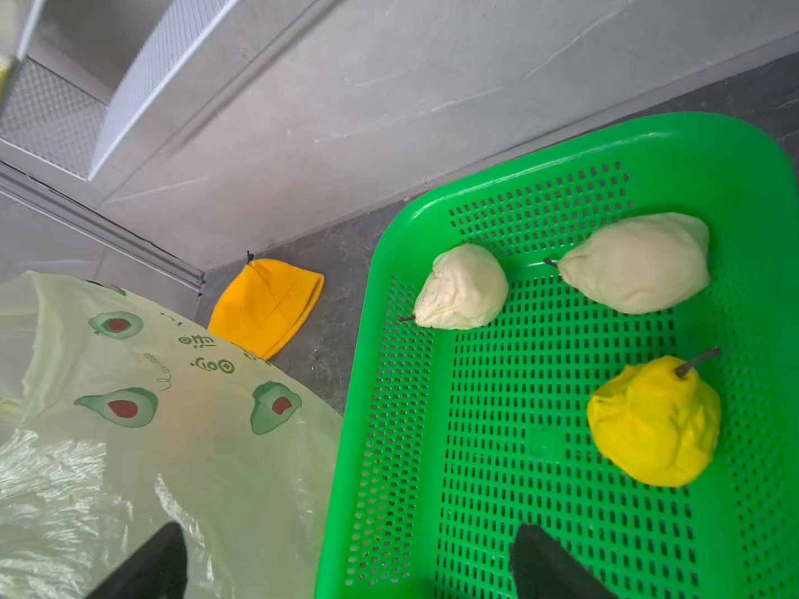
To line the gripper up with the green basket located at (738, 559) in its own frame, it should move 22 cm to the right and 12 cm down.
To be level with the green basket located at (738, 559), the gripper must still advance 8 cm.
